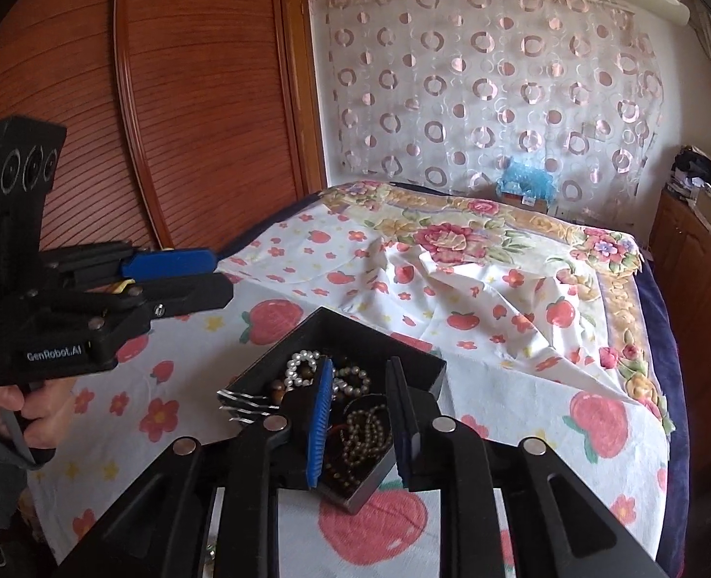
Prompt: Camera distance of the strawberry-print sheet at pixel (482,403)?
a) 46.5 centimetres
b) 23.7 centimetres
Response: b)

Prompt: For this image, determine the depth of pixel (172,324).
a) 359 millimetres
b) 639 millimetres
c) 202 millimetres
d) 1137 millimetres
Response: a)

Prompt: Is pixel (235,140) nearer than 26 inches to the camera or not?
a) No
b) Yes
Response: a)

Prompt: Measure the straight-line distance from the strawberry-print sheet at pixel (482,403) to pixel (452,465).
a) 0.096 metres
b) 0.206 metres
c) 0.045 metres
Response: b)

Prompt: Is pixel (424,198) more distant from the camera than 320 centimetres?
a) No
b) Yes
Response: a)

